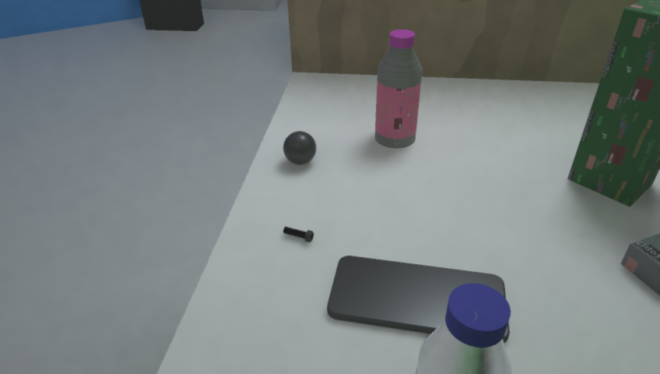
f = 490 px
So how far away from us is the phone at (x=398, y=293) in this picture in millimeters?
449 millimeters.
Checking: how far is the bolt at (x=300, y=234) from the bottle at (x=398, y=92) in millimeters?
227 millimeters.
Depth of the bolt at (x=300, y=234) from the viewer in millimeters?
516 millimeters.
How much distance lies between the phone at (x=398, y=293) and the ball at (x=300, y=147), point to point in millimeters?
236 millimeters.
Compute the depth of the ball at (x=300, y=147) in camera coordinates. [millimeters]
606 millimeters.
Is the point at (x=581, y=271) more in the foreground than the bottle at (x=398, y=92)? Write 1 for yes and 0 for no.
1
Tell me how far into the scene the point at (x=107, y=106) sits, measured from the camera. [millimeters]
2184 millimeters.
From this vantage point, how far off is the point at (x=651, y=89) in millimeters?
489 millimeters.
